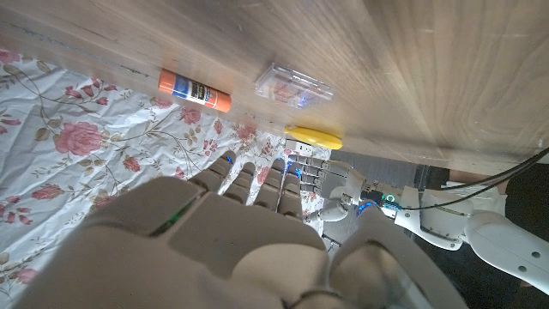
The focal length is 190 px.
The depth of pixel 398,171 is 178.4 centimeters.
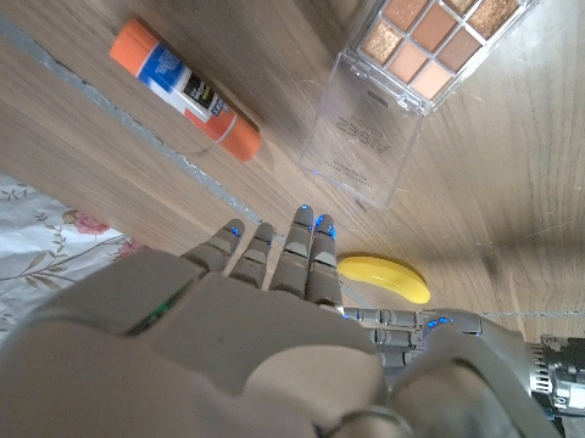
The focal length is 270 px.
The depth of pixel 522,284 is 35.2 centimeters.
